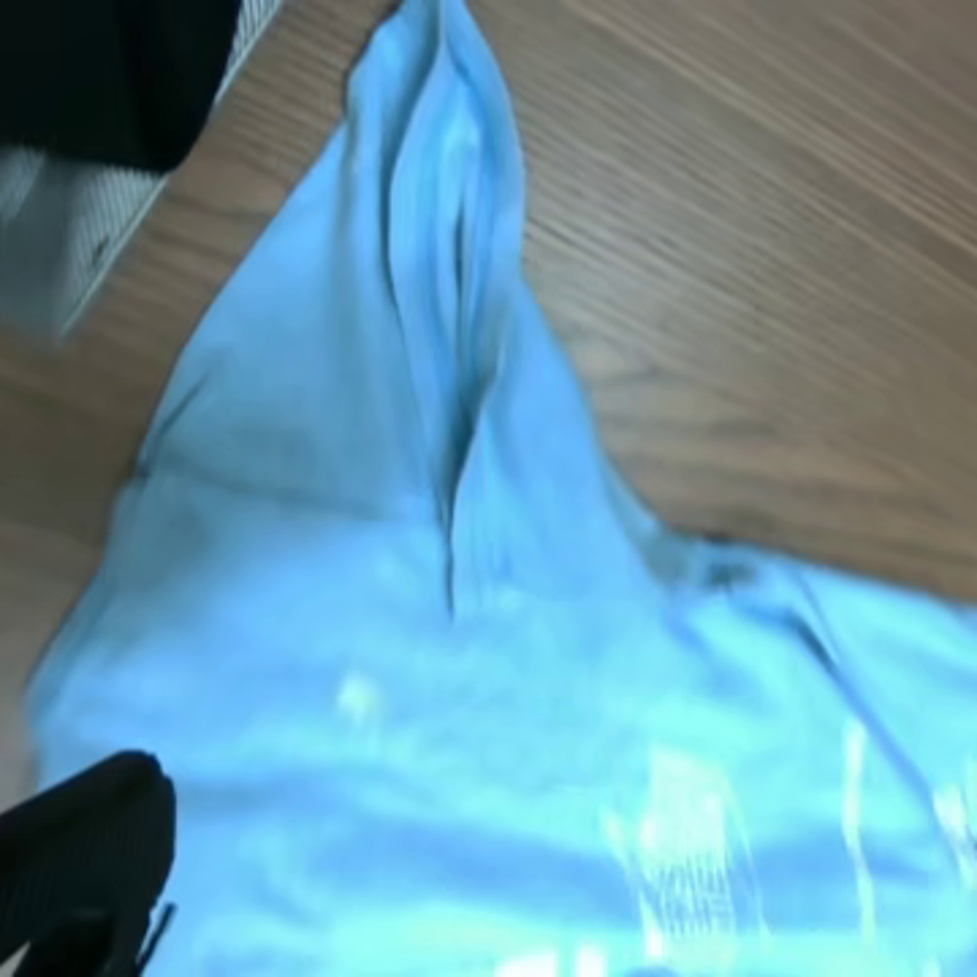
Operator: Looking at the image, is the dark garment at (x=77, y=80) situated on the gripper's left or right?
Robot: left
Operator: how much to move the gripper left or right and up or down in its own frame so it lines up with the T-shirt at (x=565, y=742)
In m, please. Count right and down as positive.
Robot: (-0.006, 0.157)
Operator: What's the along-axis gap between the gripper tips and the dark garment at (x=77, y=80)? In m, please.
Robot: 0.129
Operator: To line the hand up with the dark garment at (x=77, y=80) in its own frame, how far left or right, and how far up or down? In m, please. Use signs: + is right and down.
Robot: (-0.104, -0.069)
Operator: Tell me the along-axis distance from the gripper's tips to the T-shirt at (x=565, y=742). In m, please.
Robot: 0.183
